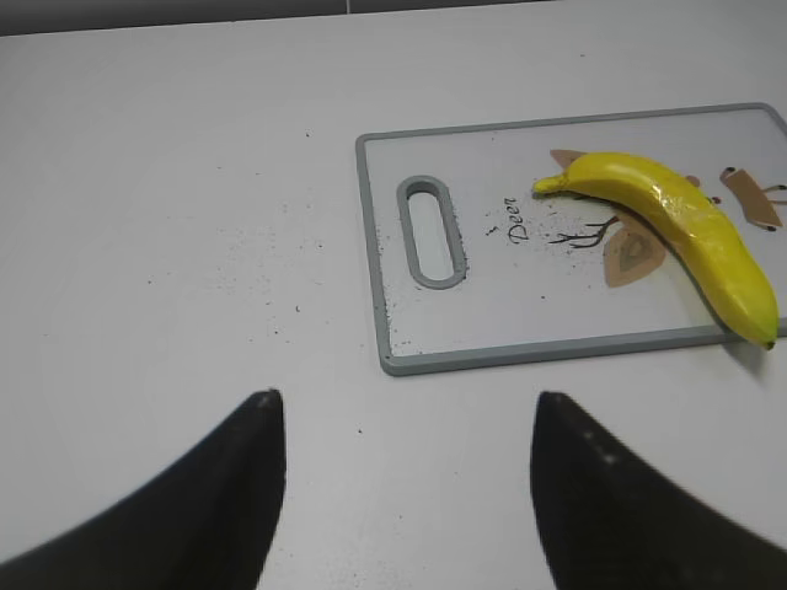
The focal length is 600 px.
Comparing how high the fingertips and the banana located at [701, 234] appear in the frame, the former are lower.
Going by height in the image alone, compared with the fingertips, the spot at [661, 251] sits higher.
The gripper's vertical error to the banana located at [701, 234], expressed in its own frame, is 1.6 in down.
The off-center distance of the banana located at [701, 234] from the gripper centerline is 7.6 in right.
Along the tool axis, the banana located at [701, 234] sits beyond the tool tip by 10.9 in.
